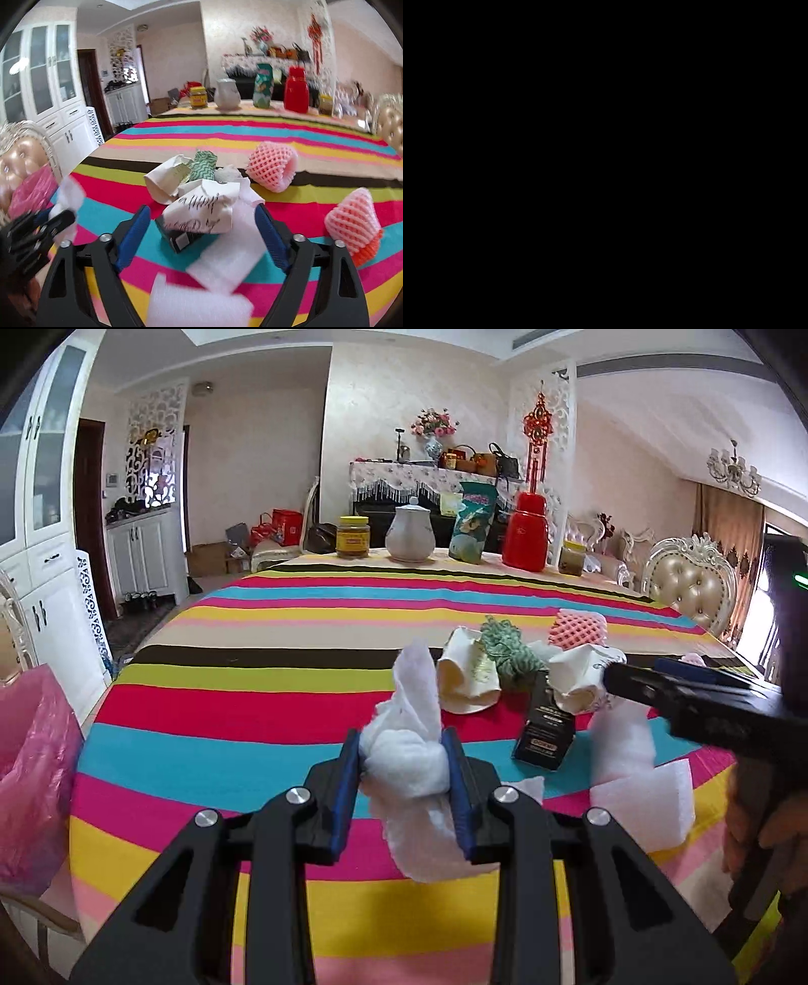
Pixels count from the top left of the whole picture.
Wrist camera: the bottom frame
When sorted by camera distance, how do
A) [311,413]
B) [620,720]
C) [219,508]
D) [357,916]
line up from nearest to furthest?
[357,916] < [620,720] < [311,413] < [219,508]

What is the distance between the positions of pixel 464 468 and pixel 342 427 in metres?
1.13

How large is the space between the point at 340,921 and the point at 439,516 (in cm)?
258.9

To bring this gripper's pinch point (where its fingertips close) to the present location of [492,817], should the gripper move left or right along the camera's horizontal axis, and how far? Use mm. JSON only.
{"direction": "right", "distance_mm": 24}

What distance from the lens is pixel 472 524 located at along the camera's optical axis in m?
0.79

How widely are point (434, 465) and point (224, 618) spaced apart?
2.48 metres

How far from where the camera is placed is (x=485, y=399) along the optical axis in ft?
7.22

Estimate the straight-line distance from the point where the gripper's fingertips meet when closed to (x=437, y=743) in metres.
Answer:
0.03

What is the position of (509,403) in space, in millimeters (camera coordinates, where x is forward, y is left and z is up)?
(2243, -1092, 2641)

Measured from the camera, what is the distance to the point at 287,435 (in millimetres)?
2837

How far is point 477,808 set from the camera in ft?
0.24

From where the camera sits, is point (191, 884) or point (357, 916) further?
point (357, 916)

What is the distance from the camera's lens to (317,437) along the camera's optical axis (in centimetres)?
294.2

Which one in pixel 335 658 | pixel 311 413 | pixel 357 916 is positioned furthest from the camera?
pixel 311 413

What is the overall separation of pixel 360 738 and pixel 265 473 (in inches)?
161.05

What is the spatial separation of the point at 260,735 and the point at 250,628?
215mm

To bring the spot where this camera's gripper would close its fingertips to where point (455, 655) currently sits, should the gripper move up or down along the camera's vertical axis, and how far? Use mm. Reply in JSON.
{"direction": "up", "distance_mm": 39}

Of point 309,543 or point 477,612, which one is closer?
point 477,612

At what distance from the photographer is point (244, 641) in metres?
0.35

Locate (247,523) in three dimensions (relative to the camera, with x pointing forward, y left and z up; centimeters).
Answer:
(330.3, 195.4, 172.4)

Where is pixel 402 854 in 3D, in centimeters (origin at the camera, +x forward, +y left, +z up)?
(10.1, 0.0, -7.3)

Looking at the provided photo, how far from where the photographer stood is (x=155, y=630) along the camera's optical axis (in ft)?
6.50

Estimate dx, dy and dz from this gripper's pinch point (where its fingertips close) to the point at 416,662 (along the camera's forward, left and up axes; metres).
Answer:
(-0.007, -0.006, 0.034)

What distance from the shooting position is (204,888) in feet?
0.13

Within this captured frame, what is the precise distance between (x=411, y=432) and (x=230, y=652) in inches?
109.96

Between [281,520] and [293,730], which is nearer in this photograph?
[293,730]

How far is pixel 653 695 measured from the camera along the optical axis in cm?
12.1
